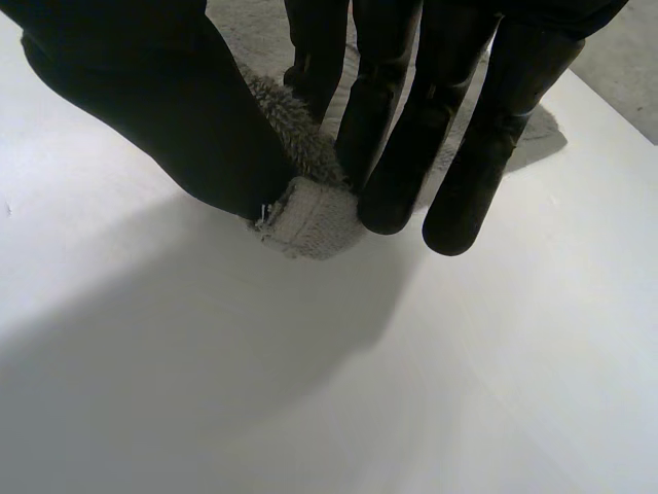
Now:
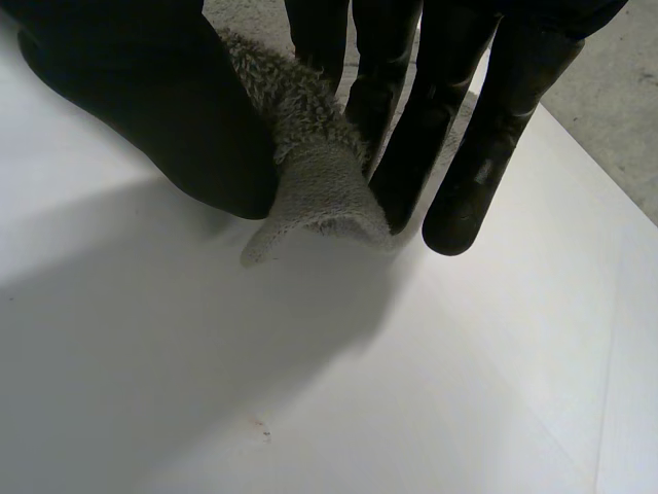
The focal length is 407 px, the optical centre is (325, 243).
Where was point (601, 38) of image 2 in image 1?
out of view
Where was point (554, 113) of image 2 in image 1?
[614, 104]
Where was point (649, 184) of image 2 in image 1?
out of view
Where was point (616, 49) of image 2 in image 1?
out of view
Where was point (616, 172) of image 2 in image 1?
out of view
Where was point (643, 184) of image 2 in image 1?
out of view
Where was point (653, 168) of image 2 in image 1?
out of view
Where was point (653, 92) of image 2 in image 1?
out of view
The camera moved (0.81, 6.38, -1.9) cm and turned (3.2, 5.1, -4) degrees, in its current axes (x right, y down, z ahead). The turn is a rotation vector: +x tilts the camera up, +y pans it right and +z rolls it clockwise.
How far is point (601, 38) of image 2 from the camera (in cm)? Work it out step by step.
Same point in image 1: out of view, so can't triangulate
Depth ≈ 54.0 cm
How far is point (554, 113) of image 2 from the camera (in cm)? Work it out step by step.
Same point in image 1: (614, 104)
Lens distortion: small
With the camera's turn undone = (614, 104) rotated by (-3.2, -5.1, 4) degrees = (566, 154)
Disparity in y = 154 − 113 = 41 px
Pixels from centre = 154 − 243 = -89 px
Depth = (focal length × move down − pixels from centre × move ahead) / disparity = (407 × 6.38 − (-89) × (-1.9)) / 41 = (2596.66 − 169.1) / 41 = 2427.56 / 41 = 59.2 cm
